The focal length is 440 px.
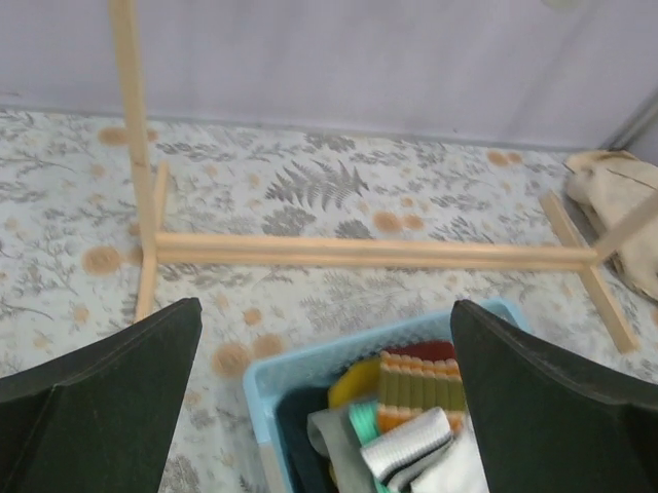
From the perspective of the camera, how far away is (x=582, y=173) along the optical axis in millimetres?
758

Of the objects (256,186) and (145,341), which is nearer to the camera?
(145,341)

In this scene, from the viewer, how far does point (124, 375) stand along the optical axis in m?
0.095

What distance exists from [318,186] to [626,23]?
1.768 ft

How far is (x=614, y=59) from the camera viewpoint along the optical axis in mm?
720

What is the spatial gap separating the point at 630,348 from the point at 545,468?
0.598 m

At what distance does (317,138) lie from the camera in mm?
687

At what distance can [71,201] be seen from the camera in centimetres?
51.5

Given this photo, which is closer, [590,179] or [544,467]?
[544,467]

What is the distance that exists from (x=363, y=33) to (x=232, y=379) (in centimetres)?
48.1

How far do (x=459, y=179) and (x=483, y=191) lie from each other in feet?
0.145

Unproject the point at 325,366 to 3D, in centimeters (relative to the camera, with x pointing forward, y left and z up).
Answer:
(42.0, 0.3, -11.4)

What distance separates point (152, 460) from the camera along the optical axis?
11.0 centimetres

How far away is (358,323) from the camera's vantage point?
0.507 meters

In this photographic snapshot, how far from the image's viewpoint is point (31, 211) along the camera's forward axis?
49.5cm

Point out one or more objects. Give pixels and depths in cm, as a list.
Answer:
- striped sock (422, 389): 36.2 cm

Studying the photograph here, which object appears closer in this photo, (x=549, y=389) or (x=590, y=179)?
(x=549, y=389)

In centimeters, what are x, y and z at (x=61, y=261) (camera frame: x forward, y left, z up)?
(46.8, 28.4, -1.6)
